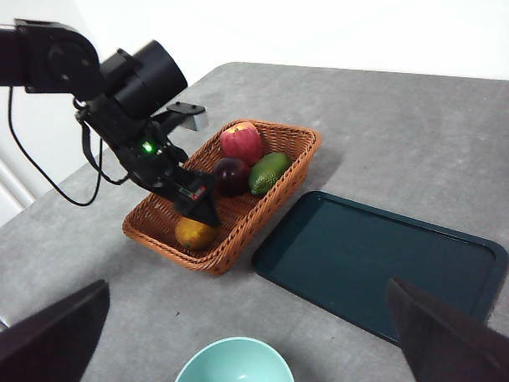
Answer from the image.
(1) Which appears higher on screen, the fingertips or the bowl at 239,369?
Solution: The fingertips
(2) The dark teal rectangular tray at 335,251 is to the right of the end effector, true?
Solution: Yes
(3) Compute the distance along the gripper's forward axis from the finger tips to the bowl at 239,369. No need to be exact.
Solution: Around 8 inches
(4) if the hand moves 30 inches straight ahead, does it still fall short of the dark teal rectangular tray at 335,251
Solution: No
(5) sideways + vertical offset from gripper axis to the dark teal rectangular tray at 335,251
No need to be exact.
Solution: 4 inches to the right, 7 inches down
